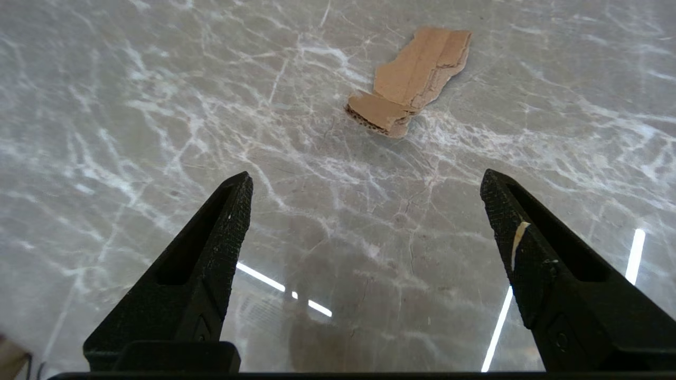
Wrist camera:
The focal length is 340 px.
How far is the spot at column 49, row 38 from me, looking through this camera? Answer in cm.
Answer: Roughly 22.2 cm from the viewpoint.
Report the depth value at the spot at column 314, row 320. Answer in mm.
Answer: The spot at column 314, row 320 sits about 155 mm away.
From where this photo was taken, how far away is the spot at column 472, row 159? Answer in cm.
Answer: Its depth is about 17.7 cm.
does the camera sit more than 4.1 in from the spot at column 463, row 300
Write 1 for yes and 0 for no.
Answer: 1
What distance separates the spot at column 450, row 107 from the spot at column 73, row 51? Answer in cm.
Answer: About 23.8 cm apart.
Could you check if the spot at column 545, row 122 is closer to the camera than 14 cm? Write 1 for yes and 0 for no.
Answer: 0
